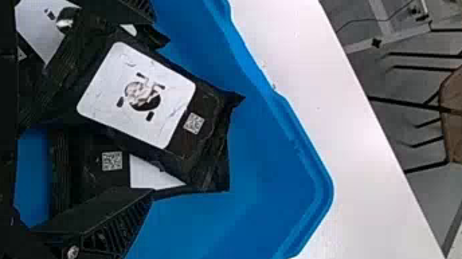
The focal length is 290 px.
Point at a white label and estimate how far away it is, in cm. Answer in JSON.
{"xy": [137, 95], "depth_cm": 20.6}
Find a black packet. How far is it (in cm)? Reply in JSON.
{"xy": [97, 91], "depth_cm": 19.2}
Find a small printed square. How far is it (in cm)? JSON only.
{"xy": [195, 121], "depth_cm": 23.4}
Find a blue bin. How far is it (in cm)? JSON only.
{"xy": [245, 227], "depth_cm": 28.9}
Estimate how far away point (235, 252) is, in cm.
26.8
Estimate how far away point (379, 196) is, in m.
0.453
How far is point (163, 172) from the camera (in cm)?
24.2
